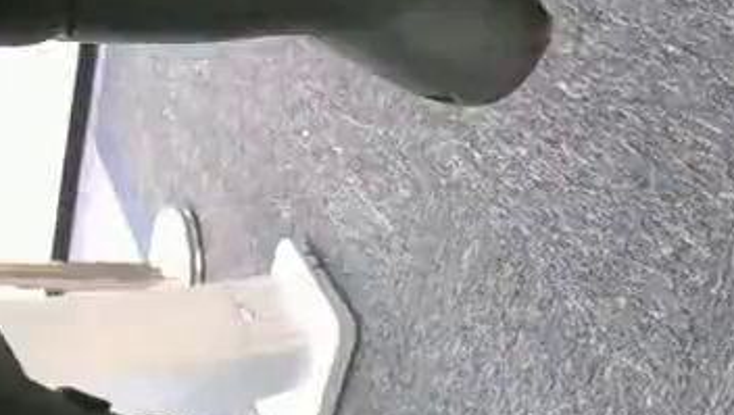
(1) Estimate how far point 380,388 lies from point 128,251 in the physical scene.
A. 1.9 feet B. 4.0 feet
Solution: B
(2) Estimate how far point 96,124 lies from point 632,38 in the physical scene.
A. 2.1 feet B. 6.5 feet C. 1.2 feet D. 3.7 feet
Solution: B
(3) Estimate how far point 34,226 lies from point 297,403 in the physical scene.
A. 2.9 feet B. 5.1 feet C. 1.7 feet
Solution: B
